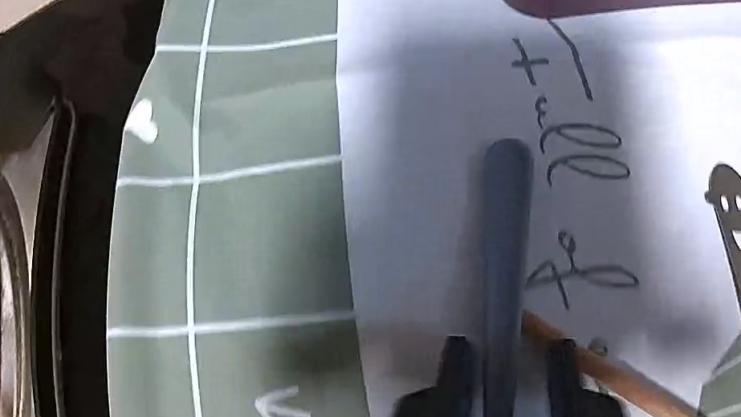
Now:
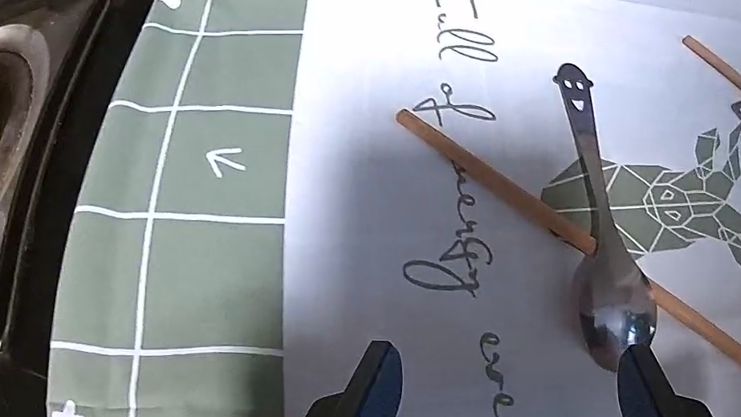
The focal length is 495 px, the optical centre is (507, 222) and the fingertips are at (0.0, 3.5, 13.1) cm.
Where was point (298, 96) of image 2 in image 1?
[356, 283]
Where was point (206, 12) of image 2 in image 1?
[196, 145]
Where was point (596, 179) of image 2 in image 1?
out of view
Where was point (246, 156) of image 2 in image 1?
[307, 398]
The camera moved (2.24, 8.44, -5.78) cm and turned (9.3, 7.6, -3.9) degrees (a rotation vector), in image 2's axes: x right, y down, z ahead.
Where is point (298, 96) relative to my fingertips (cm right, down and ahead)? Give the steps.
In image 1: (356, 283)
Lens distortion: large, but it has little effect on this depth
With the camera's turn undone = (356, 283) rotated by (-9.3, -7.6, 3.9) degrees = (267, 359)
Parallax in y = 359 − 96 = 263 px
Pixels from centre = 359 − 222 = 137 px
Depth = (focal length × move down − pixels from centre × move ahead) / parallax = (495 × 8.44 − 137 × (-5.78)) / 263 = (4177.8 − (-791.86)) / 263 = 4969.66 / 263 = 18.9 cm
Right of the camera ≈ -8.8 cm
Down from the camera ≈ -5.3 cm
From the fingertips = (right, down, depth) − fingertips = (-8.8, -5.3, 18.9) − (0.0, 3.5, 13.1) = (-8.8, -8.8, 5.8) cm
Is that point where the fingertips would close? no
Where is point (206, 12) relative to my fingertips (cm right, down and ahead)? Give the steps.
In image 1: (196, 145)
Lens distortion: too large to triangulate
Estimated depth ≈ 18.1 cm
Right of the camera ≈ -13.8 cm
Down from the camera ≈ -9.6 cm
From the fingertips = (right, down, depth) − fingertips = (-13.8, -9.6, 18.1) − (0.0, 3.5, 13.1) = (-13.8, -13.1, 5.0) cm
Is that point where the fingertips would close? no
